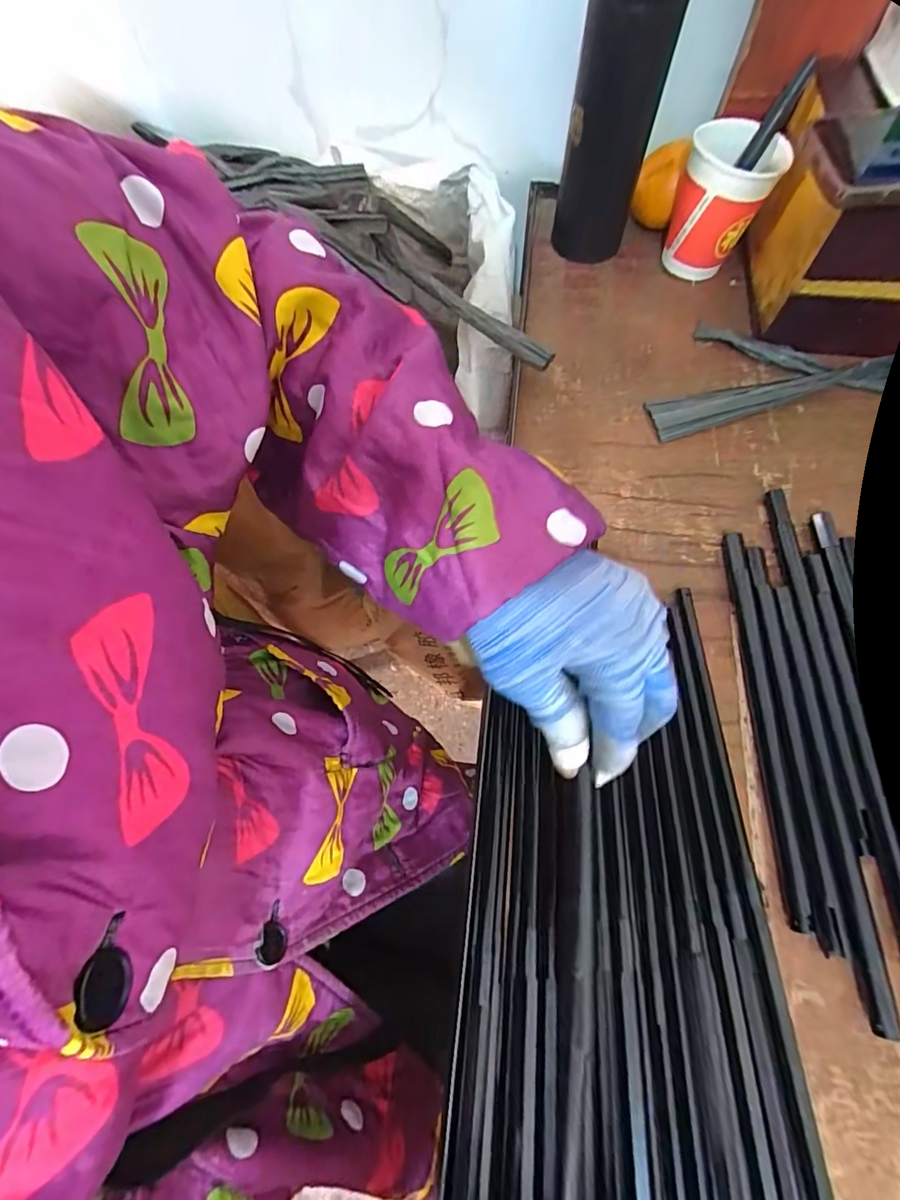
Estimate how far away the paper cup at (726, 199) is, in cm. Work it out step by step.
Endpoints: (759, 124), (662, 265)
Actual size: about 14.6 cm
Size in the image = sqrt((759 - 662)^2 + (265 - 124)^2) = 171 px
Focal length: about 490 px
Distance = focal length * actual size / size in the image = 490 * 14.6 / 171 = 41.8 cm
